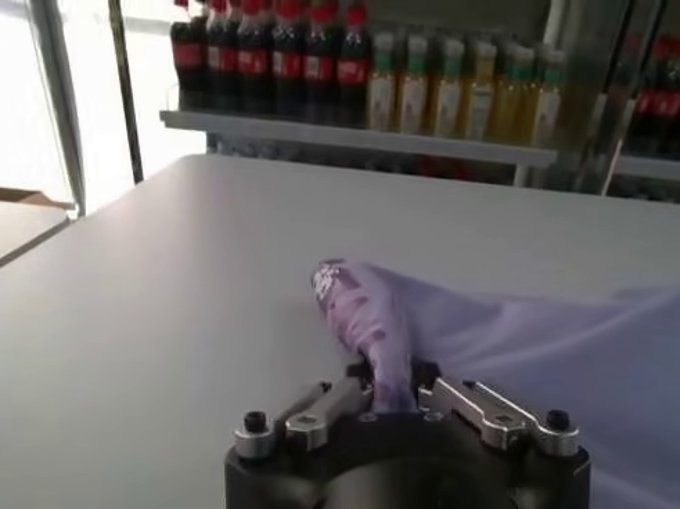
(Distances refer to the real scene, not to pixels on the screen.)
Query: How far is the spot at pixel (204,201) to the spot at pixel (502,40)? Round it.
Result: The segment joining the spot at pixel (204,201) and the spot at pixel (502,40) has a length of 37 inches.
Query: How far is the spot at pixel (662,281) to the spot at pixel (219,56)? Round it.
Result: The segment joining the spot at pixel (662,281) and the spot at pixel (219,56) has a length of 37 inches.
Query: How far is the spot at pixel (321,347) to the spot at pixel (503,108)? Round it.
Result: The segment joining the spot at pixel (321,347) and the spot at pixel (503,108) has a length of 36 inches.
